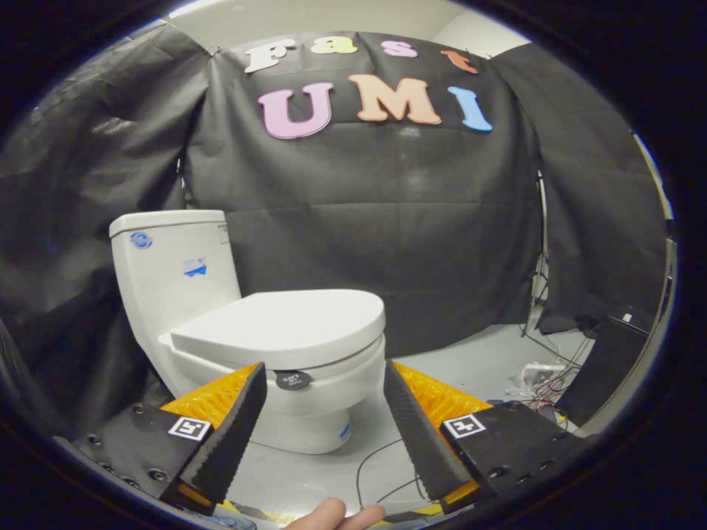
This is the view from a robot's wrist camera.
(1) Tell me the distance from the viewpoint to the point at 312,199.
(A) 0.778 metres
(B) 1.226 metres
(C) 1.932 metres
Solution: A
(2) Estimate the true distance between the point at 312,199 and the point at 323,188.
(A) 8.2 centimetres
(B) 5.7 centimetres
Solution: B
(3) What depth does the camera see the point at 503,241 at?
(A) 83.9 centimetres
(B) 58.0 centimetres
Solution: A
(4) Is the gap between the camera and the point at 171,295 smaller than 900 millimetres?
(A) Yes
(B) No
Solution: A
